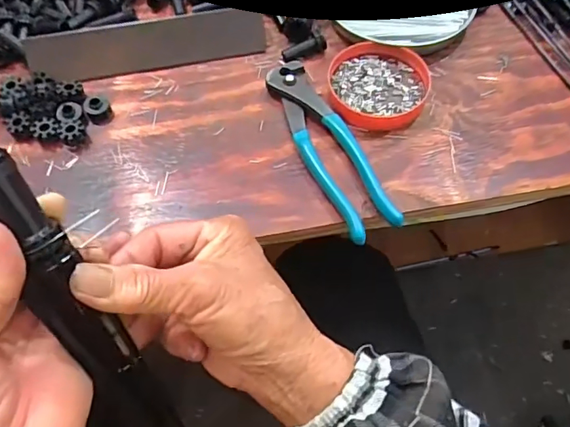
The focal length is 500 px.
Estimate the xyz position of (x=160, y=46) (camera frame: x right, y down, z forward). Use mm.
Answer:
(-104, -140, 428)

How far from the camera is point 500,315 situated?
1073 mm

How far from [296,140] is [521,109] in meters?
0.18

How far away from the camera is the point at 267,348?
0.24m

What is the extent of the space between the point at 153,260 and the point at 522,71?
1.107 feet

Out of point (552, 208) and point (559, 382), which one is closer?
point (559, 382)

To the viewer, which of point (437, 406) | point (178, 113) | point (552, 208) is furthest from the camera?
point (552, 208)

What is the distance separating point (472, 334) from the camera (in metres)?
1.07

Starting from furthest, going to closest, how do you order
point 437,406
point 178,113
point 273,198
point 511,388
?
point 511,388 > point 178,113 > point 273,198 > point 437,406

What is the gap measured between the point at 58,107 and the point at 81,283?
0.724 feet

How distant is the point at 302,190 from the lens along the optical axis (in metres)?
0.36

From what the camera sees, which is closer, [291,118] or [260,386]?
[260,386]

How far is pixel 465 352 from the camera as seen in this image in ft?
3.45

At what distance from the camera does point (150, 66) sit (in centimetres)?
42.6

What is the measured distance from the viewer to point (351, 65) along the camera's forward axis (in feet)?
1.36

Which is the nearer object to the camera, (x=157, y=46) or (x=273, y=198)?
(x=273, y=198)

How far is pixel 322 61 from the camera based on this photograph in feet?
1.39

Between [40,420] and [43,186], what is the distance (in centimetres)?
19.7

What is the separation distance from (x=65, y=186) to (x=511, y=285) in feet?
3.36

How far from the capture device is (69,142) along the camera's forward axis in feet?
1.27

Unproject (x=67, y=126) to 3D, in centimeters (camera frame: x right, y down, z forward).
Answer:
(-16.3, -6.5, 38.8)

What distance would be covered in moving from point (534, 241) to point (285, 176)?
40.12 inches

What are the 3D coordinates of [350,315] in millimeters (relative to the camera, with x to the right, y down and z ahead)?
(80, 124, 603)
